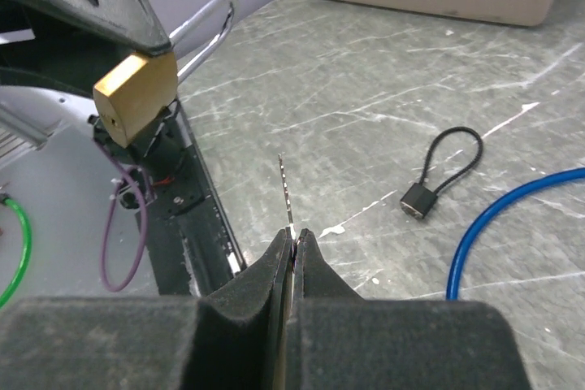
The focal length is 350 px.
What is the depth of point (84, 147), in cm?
67.5
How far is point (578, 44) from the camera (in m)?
0.47
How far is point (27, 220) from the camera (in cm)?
62.2
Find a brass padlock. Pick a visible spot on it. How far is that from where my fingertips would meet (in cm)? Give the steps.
Where the fingertips would meet: at (296, 237), depth ≈ 14.9 cm
Brass padlock: at (135, 89), depth ≈ 17.4 cm
Forward = object depth - fingertip depth = 17.4 - 14.9 = 2.5 cm
Right of the fingertips ≈ -8.1 cm
Down from the fingertips ≈ -7.0 cm
Distance = √(forward² + right² + down²) = √(2.5² + (-8.1)² + (-7.0)²) = 11.0 cm
